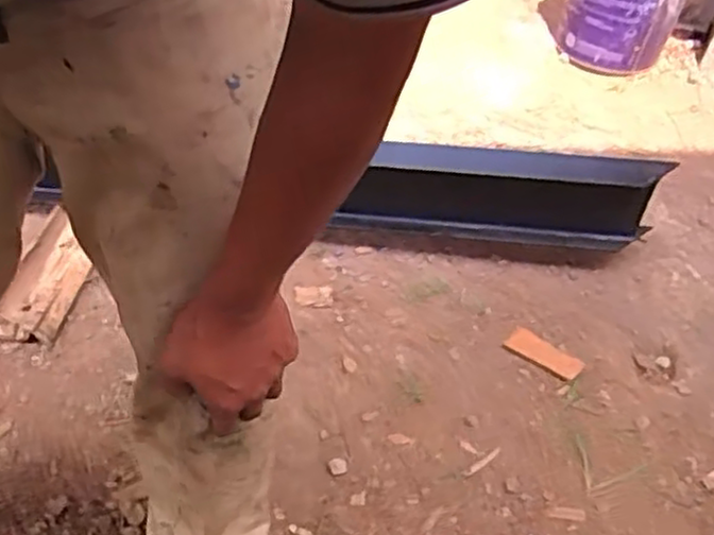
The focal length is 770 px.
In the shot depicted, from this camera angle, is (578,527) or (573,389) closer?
(578,527)

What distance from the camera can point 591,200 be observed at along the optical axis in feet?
4.69

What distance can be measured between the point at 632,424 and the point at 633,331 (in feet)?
0.66

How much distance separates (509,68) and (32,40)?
171.5cm

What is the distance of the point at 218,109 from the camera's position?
1.784ft

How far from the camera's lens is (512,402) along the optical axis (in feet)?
3.99

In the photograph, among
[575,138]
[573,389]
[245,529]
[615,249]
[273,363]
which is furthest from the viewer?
[575,138]

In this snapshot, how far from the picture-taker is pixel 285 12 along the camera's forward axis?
0.57m

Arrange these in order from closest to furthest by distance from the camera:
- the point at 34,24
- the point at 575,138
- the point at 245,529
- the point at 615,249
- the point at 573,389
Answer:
the point at 34,24
the point at 245,529
the point at 573,389
the point at 615,249
the point at 575,138

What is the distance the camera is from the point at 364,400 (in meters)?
1.21

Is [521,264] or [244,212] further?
[521,264]

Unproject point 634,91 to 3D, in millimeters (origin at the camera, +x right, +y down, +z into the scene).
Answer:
(682, -438, 1974)

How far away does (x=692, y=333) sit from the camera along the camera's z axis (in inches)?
53.50

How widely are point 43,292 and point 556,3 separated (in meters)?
1.62

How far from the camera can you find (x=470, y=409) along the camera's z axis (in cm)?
119.8

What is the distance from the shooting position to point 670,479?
114.4 centimetres

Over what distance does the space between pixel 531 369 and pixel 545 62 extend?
1.09 meters

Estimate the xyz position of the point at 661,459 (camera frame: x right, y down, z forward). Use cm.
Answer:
(43.8, 27.9, 116.5)

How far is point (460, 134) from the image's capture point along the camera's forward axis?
184.6 centimetres

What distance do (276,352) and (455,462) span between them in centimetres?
60.2

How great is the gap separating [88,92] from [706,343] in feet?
3.78

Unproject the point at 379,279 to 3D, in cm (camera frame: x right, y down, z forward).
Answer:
(3.7, 2.2, 140.3)
